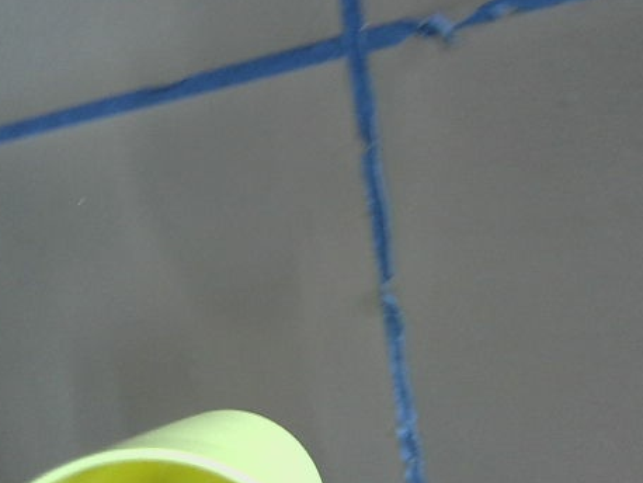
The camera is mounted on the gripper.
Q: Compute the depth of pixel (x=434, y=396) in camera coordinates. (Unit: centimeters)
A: approx. 29.3 cm
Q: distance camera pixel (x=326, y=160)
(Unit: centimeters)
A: approx. 29.5 cm
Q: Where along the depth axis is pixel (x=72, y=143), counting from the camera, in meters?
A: approx. 0.346 m
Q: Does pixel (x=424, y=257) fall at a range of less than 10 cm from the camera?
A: no
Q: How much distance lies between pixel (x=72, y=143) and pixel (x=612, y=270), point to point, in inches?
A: approx. 10.7 in
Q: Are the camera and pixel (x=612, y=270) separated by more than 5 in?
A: yes
